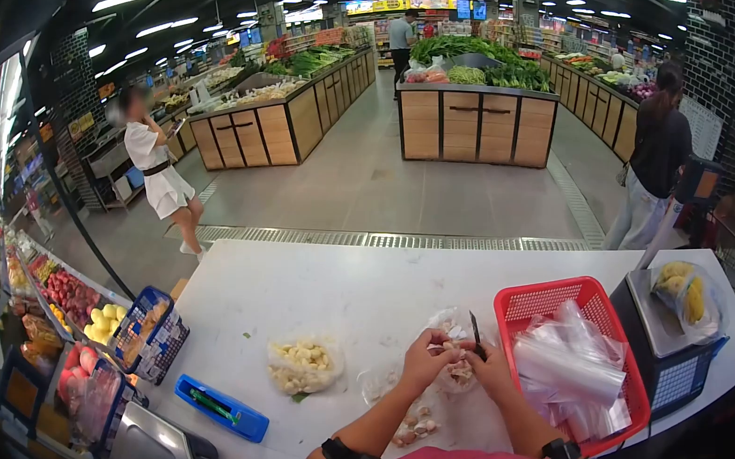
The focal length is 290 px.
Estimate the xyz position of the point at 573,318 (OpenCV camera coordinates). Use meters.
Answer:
(0.484, 0.214, 0.532)

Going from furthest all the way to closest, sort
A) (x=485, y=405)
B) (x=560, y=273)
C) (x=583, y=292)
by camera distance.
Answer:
(x=560, y=273) → (x=583, y=292) → (x=485, y=405)

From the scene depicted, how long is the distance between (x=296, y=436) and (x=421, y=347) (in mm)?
361

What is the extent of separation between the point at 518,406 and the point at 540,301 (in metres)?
0.344

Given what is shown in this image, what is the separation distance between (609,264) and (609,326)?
0.365 metres

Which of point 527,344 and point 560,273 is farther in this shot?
point 560,273

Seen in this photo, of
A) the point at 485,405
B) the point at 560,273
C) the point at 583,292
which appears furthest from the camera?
the point at 560,273

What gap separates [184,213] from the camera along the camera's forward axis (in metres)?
1.779

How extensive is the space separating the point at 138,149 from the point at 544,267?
210.7 cm

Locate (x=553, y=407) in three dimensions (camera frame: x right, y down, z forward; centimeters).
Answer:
(37.7, 37.5, 42.1)

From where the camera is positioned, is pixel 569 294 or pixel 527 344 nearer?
pixel 527 344

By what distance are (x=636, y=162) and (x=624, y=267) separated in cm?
86.1

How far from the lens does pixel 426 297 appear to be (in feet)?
2.349

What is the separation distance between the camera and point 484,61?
2.495 metres

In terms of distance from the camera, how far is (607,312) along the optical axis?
46.8 cm

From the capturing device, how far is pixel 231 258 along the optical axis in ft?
2.998

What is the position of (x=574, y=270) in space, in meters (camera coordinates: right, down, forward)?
(0.638, 0.129, 0.718)

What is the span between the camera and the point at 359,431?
0.333 m

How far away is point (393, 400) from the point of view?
344 millimetres

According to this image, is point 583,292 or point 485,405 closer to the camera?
point 485,405

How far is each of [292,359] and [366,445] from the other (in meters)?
0.317

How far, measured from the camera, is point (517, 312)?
586 mm

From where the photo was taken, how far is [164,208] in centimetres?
155.5
